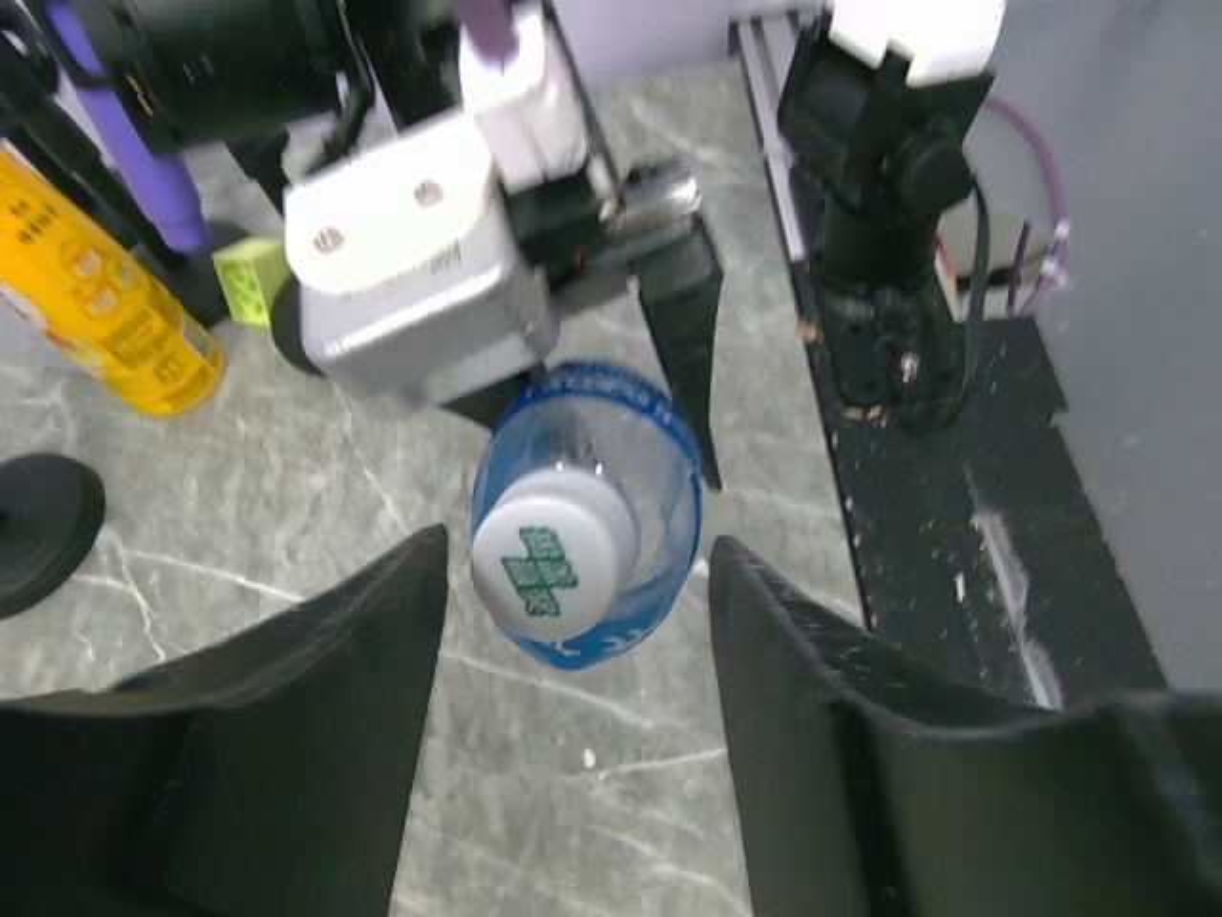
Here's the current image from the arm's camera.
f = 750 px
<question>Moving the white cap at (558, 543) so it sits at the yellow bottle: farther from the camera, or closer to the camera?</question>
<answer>farther</answer>
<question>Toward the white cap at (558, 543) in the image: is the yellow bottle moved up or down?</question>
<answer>down</answer>
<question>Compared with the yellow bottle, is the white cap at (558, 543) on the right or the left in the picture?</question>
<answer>right</answer>
